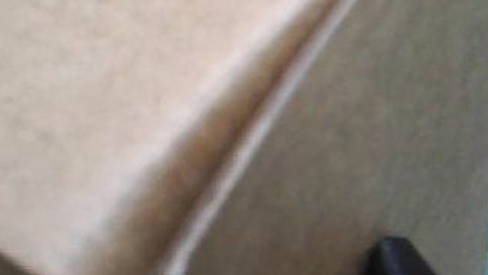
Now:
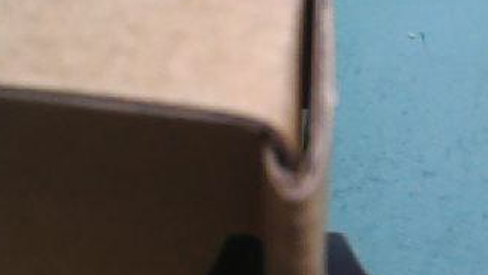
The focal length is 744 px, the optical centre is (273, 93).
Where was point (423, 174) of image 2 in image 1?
out of view
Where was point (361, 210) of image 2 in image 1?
out of view
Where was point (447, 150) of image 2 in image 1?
out of view
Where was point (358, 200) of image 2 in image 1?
out of view
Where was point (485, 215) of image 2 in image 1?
out of view
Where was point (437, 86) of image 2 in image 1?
out of view
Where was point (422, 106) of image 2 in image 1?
out of view
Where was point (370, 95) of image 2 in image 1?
out of view
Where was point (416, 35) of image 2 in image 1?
out of view
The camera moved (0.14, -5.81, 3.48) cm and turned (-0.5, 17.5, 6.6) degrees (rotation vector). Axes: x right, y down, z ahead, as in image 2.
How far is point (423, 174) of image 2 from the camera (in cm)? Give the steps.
In image 1: out of view, so can't triangulate
Estimated depth: about 28.3 cm
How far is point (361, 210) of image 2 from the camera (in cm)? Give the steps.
In image 1: out of view, so can't triangulate
Estimated depth: about 27.5 cm
